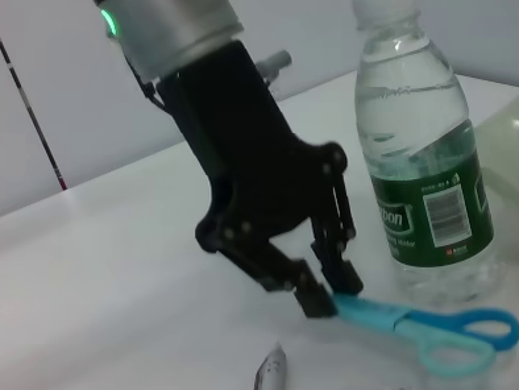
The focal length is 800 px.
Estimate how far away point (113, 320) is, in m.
0.541
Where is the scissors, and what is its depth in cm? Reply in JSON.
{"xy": [436, 332], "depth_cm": 38.9}
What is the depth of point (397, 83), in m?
0.395
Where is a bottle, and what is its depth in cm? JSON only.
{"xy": [412, 115], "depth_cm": 39.5}
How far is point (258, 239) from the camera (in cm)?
37.3
